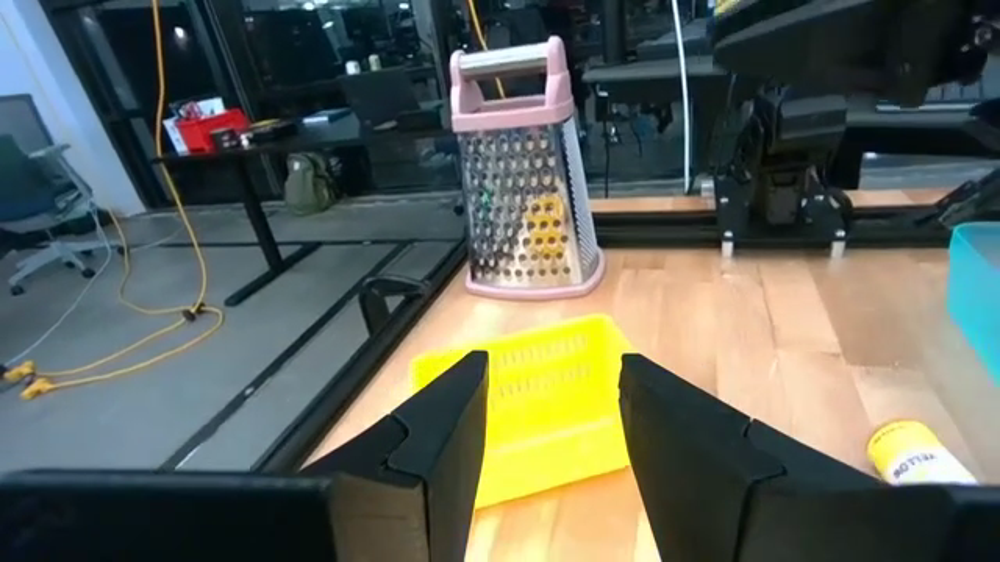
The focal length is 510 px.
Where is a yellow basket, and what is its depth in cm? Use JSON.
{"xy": [553, 377], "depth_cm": 39.2}
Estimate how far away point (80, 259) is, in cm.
331.6
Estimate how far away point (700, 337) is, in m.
0.437
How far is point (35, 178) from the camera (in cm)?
309.7
